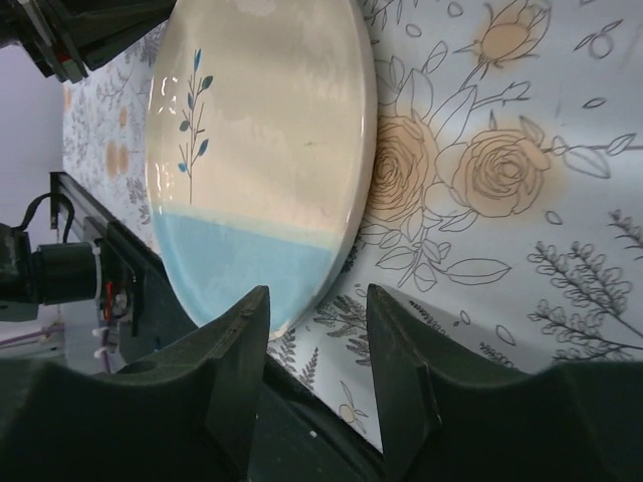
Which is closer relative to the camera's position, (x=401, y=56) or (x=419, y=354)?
(x=419, y=354)

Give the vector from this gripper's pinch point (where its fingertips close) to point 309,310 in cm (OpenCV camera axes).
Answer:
(-0.4, 1.0, 2.7)

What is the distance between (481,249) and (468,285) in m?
0.012

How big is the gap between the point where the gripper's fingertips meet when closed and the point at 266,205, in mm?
62

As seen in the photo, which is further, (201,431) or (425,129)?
(425,129)

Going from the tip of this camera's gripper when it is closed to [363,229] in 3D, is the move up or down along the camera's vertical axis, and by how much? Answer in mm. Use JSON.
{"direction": "up", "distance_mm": 25}

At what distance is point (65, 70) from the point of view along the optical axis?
22.9cm

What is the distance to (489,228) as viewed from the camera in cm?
11.9

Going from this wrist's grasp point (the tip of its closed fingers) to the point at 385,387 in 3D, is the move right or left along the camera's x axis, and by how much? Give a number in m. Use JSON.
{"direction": "right", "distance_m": 0.018}

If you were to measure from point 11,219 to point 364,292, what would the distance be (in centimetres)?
68.8

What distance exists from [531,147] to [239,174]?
0.141 metres

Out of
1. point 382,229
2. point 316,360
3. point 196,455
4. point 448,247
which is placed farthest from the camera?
point 316,360

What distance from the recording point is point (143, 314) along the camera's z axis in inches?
14.22

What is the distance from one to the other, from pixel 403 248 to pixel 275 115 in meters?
0.088

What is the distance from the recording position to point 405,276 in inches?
5.61

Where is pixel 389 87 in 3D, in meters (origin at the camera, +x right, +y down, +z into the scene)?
(0.024, -0.057, 0.143)

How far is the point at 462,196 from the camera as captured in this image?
0.125 metres

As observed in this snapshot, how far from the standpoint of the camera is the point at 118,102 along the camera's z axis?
0.379 m

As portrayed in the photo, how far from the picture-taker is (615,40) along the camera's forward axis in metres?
0.094

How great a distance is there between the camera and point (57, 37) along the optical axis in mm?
204

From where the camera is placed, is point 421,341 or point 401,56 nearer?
point 421,341

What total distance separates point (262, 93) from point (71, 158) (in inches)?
19.06

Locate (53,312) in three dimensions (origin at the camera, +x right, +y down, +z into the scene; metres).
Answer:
(-0.474, 0.119, 0.690)

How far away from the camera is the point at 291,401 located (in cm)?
20.2

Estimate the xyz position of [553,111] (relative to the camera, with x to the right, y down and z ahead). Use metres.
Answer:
(0.062, -0.036, 0.104)

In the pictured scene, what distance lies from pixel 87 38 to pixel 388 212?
0.642ft

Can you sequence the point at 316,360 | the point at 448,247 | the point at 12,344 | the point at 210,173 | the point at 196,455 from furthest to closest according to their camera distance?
1. the point at 12,344
2. the point at 210,173
3. the point at 316,360
4. the point at 448,247
5. the point at 196,455
